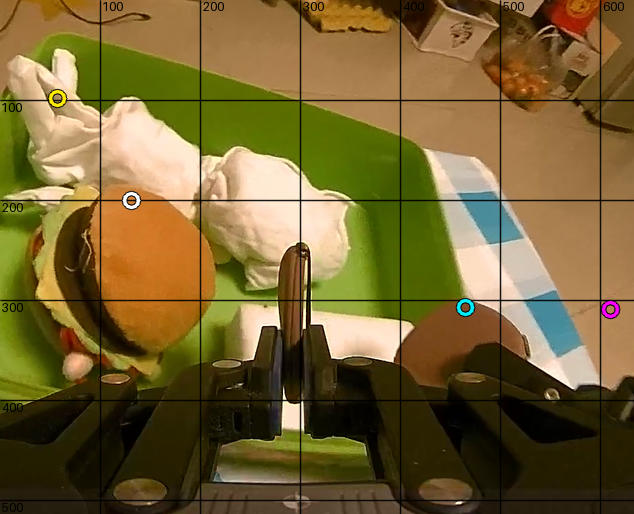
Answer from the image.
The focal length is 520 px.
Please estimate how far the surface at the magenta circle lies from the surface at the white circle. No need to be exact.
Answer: approximately 116 centimeters
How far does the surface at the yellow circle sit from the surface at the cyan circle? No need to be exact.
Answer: approximately 21 centimeters
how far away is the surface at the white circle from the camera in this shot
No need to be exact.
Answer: approximately 19 centimeters
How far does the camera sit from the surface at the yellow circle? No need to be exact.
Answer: approximately 22 centimeters
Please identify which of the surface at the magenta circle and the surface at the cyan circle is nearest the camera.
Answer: the surface at the cyan circle
